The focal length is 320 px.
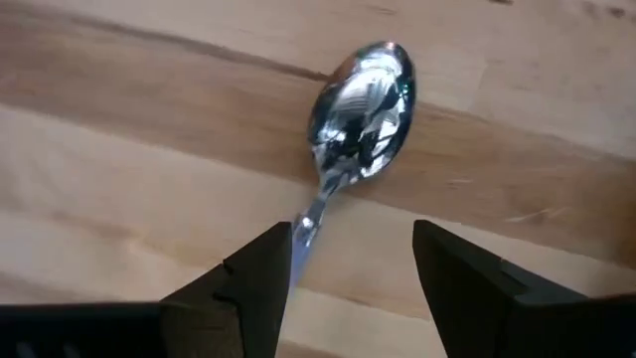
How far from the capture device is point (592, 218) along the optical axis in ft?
0.435

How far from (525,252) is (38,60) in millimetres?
221

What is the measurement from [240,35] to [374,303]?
0.438ft

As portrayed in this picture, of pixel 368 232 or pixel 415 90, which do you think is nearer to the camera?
pixel 415 90

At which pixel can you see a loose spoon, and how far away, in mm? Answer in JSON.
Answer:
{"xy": [360, 97], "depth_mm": 113}

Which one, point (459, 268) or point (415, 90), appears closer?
point (459, 268)

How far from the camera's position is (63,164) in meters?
0.147

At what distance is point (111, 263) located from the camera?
16.6cm

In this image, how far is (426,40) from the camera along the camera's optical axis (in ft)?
0.376

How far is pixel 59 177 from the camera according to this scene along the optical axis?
0.150m

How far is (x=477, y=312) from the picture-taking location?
2.71 inches

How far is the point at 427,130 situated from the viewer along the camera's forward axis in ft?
0.414

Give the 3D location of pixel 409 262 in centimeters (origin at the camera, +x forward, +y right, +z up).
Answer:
(14.9, 3.9, -3.8)

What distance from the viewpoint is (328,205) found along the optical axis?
0.466ft

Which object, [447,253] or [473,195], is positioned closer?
[447,253]

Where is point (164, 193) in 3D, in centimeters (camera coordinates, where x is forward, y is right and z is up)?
(14.8, -7.3, -0.6)

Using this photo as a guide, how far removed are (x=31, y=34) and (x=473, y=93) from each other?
6.84 inches

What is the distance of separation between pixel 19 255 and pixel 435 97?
222 millimetres
